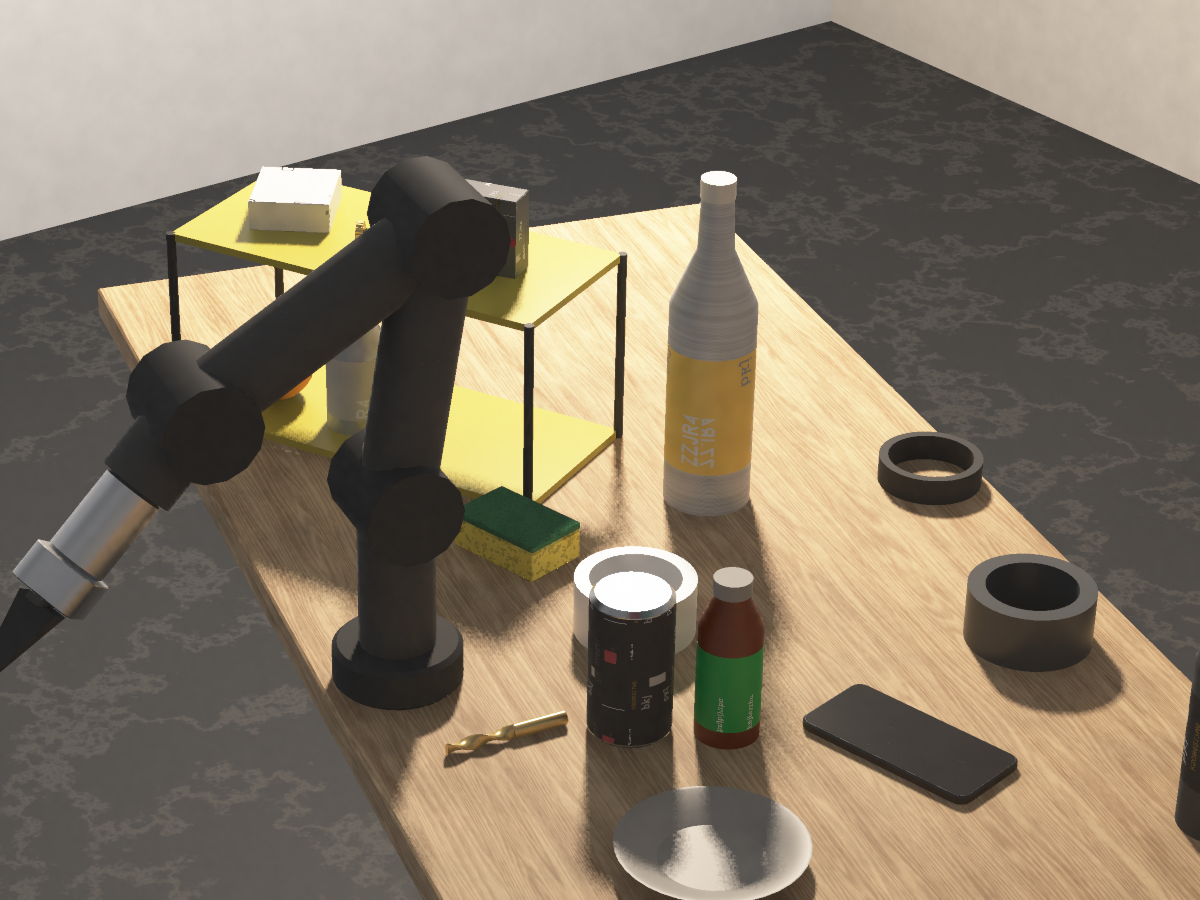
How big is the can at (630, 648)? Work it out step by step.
Physical span ≈ 13.4 cm
Endpoints: (627, 747), (633, 572)
Span in pixels = √((633 - 627)² + (747 - 572)²) = 175 px
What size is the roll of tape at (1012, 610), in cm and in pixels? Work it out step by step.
Physical span ≈ 10.3 cm
Endpoints: (965, 606), (1094, 618)
Span in pixels = √((1094 - 965)² + (618 - 606)²) = 130 px
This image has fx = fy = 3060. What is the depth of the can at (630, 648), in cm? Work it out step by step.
Depth = focal length · physical span / span in pixels = 3060 · 13.4 / 175 = 234.3 cm
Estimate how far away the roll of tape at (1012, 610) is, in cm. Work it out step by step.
Depth = focal length · physical span / span in pixels = 3060 · 10.3 / 130 = 242.4 cm
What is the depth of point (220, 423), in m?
2.225
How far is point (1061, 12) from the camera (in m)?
5.474
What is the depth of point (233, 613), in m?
4.010
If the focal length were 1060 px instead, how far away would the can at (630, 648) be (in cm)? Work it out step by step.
Depth = focal length · physical span / span in pixels = 1060 · 13.4 / 175 = 81.2 cm
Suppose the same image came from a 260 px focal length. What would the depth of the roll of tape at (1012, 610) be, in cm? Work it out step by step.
Depth = focal length · physical span / span in pixels = 260 · 10.3 / 130 = 20.6 cm
